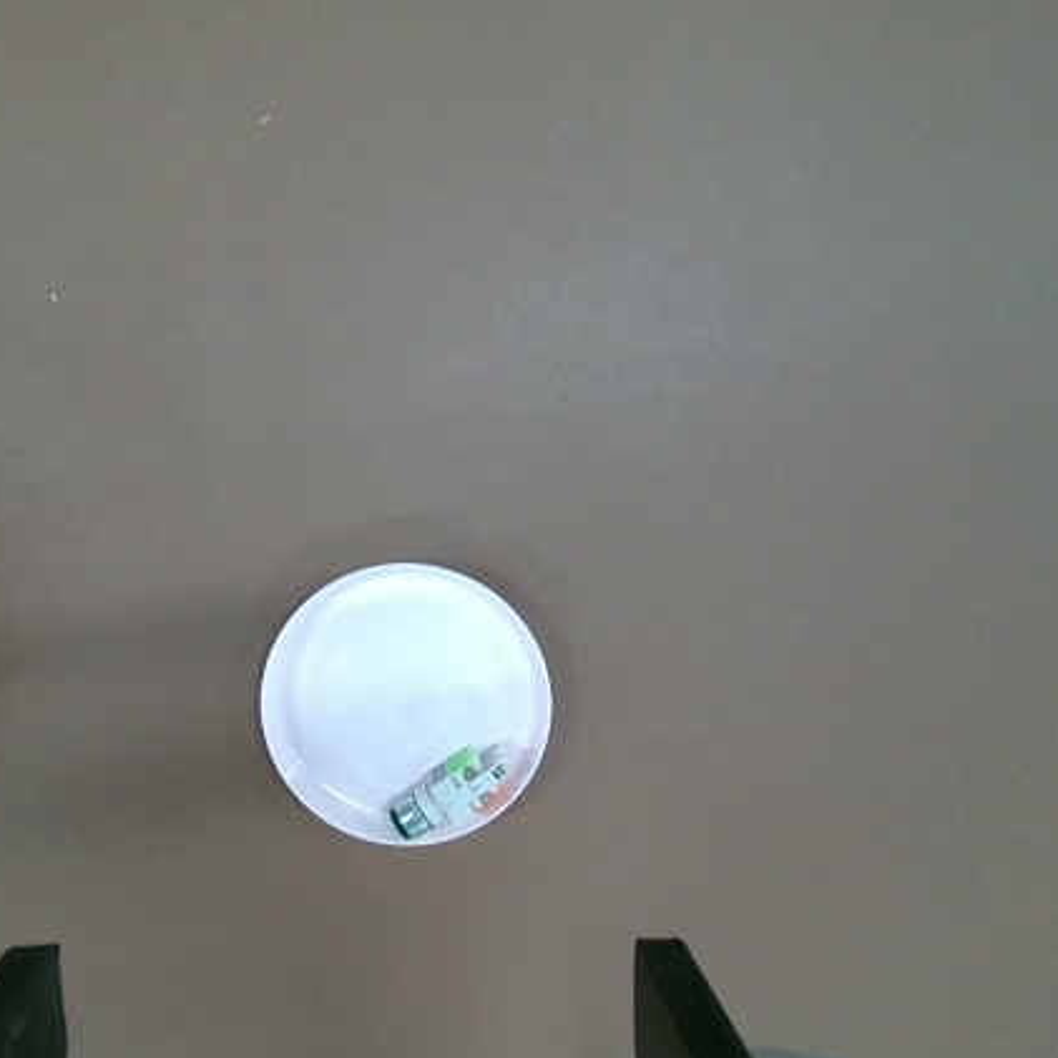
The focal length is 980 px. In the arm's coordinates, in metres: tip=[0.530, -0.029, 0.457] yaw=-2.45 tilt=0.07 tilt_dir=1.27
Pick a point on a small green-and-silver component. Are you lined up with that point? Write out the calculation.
Small green-and-silver component: pixel (466, 780)
Going straight down, the gripper lands at: (428, 591)
Gap right in the picture ~ 0.022 m
Gap up in the picture ~ -0.116 m
Picture right, in the arm's axes = (cos(yaw), sin(yaw)) = (cos(-2.45), sin(-2.45)) = (-0.770, -0.638)
Picture up, in the arm's axes = (-sin(yaw), cos(yaw)) = (0.638, -0.770)
Move = gap right * picture right + gap up * picture up = 0.022 * (-0.770, -0.638) + (-0.116) * (0.638, -0.770) = (-0.091, 0.075) m
Goal = tip + move = (0.530, -0.029) + (-0.091, 0.075) = (0.439, 0.046) m
Length of the move = sqrt((-0.091)**2 + 0.075**2) = 0.118 m
Lined up (within 0.02 m)? 0.118 >= 0.02, so no
